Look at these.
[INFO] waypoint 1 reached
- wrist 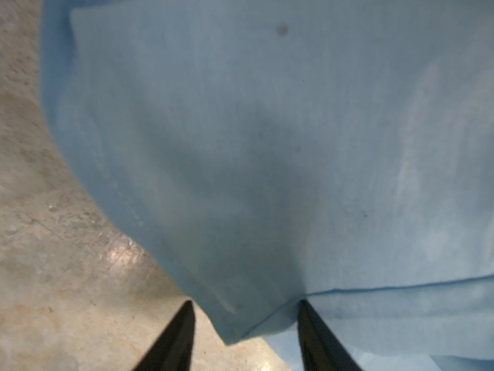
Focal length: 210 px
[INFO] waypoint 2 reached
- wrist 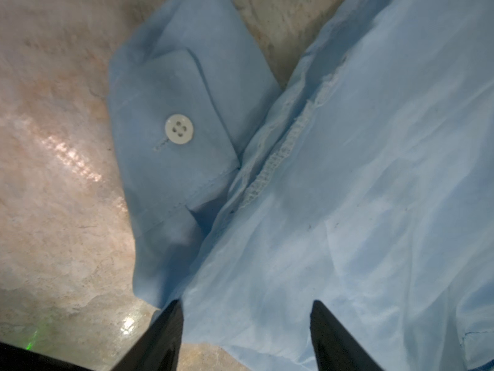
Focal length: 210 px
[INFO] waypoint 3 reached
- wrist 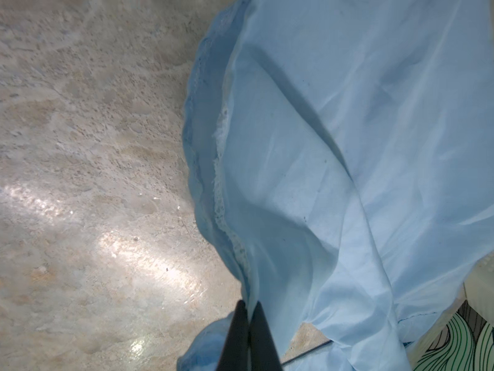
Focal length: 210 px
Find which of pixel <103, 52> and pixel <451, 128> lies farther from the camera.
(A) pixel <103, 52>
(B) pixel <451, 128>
B
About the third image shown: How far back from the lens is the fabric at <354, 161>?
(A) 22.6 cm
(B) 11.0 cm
A
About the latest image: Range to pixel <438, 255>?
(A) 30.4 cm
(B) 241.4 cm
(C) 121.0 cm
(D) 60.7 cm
A
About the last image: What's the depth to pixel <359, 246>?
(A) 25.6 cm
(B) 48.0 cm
A
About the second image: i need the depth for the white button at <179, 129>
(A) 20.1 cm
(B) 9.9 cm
B
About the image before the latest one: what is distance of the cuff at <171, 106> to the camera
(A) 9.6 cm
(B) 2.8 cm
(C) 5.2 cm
A
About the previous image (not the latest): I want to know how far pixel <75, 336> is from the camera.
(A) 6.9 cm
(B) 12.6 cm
B
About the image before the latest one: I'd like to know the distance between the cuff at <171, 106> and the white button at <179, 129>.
1.0 cm
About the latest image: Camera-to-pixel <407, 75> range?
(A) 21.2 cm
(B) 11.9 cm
A
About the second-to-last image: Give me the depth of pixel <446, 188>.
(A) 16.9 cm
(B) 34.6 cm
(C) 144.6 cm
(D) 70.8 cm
A
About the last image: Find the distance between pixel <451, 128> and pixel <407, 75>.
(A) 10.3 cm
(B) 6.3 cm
A
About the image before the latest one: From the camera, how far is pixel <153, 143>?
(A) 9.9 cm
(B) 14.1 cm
A
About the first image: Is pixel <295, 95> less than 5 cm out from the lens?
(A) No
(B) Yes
A
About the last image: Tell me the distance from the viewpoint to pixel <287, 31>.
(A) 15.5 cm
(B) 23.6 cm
A
